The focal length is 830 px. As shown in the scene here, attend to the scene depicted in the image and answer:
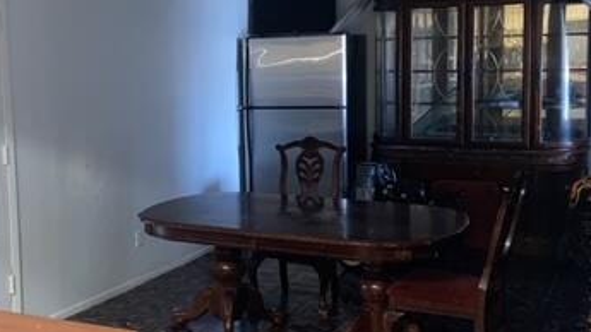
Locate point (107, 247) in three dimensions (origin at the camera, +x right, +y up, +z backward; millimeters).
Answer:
(-1135, -491, -4914)

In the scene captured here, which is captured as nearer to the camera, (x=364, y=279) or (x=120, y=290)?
(x=364, y=279)

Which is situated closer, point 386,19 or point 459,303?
point 459,303

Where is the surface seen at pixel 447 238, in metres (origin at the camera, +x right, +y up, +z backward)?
(0.65, -0.31, -3.65)

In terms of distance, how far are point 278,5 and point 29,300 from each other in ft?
10.3

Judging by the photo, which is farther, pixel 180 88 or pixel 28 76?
pixel 180 88

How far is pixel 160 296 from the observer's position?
498 centimetres

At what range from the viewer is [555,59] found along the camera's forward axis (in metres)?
5.65

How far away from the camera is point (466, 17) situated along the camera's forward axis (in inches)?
224

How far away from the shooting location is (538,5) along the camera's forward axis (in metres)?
5.54

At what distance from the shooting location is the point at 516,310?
4808 mm

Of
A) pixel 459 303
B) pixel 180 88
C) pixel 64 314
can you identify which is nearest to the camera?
pixel 459 303

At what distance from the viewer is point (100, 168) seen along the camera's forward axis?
480cm

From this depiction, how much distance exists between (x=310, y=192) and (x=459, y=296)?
1.33 metres

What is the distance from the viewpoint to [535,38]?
18.3 ft

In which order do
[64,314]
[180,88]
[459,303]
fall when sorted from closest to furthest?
[459,303], [64,314], [180,88]

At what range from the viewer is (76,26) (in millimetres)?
4503

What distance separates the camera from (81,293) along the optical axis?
4693mm

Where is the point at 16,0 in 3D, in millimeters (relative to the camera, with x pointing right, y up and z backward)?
(-1403, 833, -4043)

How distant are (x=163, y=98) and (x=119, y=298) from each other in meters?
1.34

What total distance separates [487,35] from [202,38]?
1.93 metres

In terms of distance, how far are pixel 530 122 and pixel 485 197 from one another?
3.76 feet

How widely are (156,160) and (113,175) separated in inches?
19.6
